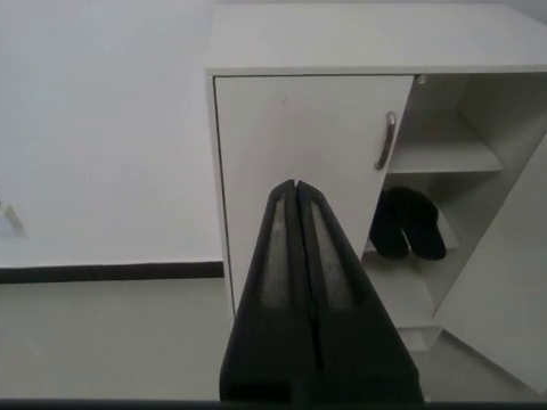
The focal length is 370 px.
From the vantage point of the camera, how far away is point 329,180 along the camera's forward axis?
557 millimetres

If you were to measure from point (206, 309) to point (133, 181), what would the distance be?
1.396 ft

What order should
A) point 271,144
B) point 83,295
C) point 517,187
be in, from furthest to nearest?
point 83,295 > point 517,187 > point 271,144

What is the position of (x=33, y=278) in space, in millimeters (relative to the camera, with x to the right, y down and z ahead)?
(-707, 216, 1076)

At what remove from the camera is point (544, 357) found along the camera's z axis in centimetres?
75.3

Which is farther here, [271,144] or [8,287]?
[8,287]

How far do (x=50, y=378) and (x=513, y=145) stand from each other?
1153 mm

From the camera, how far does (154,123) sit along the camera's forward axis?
78.3cm

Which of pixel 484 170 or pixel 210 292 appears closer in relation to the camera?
pixel 484 170

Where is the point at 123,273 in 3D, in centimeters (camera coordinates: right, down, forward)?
(-44.4, 20.4, 109.1)

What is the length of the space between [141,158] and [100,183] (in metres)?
0.130

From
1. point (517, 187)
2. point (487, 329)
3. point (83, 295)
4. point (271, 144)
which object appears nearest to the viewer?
point (271, 144)

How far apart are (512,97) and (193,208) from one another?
716 mm

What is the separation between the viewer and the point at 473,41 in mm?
509

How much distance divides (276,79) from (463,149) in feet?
1.420

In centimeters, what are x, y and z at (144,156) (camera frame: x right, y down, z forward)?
(-29.1, -10.9, 83.5)

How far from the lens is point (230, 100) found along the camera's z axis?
44.8 cm

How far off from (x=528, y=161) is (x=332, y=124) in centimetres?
36.1

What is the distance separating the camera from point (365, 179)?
0.566 m

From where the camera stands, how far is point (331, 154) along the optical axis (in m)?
0.526

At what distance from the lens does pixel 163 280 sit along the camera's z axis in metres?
1.125

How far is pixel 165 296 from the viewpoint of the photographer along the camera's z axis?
108.6 cm

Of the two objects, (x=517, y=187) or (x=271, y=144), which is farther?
(x=517, y=187)
